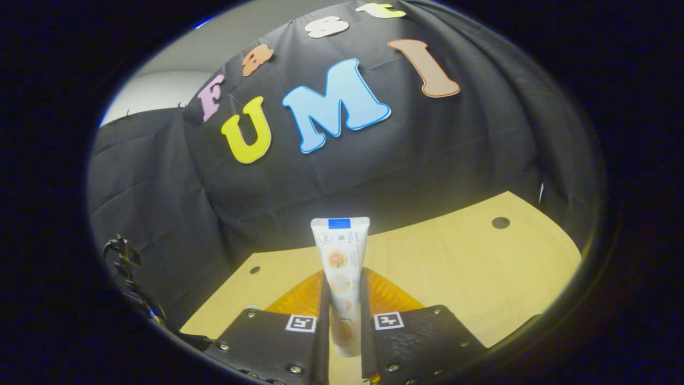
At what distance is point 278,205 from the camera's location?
0.711 m

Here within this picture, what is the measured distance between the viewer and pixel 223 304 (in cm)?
36.0

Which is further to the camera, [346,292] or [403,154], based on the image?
[403,154]

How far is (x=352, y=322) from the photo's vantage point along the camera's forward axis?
0.115 meters

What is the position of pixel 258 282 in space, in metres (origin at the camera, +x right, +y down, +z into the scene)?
(-0.281, 0.325, 0.462)

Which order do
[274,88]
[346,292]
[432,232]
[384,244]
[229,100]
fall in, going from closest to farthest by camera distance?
[346,292]
[432,232]
[384,244]
[274,88]
[229,100]

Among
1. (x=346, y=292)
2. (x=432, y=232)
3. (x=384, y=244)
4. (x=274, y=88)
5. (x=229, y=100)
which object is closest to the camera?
(x=346, y=292)

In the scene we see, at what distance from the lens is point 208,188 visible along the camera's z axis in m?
0.824

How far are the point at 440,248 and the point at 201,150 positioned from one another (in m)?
1.306

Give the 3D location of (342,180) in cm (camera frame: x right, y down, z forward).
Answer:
(0.1, -6.5, 58.5)

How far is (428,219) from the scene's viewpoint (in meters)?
0.534

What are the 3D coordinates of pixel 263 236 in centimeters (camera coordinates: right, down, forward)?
(-40.5, 22.9, 79.9)

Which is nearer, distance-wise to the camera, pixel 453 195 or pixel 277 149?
pixel 453 195

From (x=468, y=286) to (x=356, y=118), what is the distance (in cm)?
58.9

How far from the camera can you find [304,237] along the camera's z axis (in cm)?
71.8

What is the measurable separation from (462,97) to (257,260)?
3.424 feet

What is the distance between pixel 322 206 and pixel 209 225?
0.714 meters

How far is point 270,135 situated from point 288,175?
214 mm

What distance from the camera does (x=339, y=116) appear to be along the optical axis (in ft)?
1.702

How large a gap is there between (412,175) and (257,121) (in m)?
0.688

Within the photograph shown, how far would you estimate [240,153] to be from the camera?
0.701 metres

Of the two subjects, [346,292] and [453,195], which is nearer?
[346,292]

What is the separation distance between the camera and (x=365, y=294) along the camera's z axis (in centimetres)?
9.7
